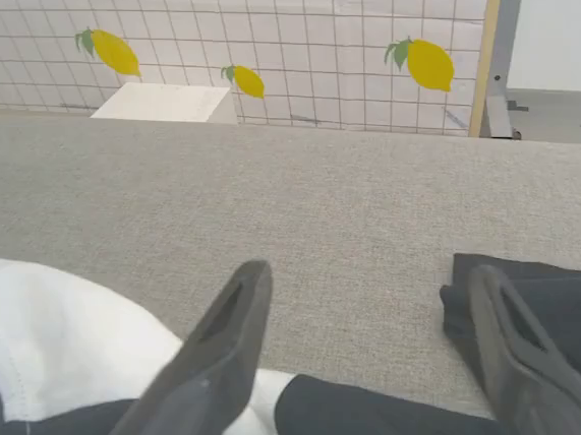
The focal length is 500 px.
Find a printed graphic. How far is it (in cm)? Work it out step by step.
Location: (416, 53)
Opposite edges: (394, 42), (451, 80)
Size in the image = √((451 − 394)² + (80 − 42)²) = 69 px
Actual size ≈ 11.0 cm
Depth = focal length × actual size ÷ size in the image = 500 × 11.0 ÷ 69 = 79.7 cm
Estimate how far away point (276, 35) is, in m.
0.817
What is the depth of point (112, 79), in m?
0.935
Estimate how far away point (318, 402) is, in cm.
21.2
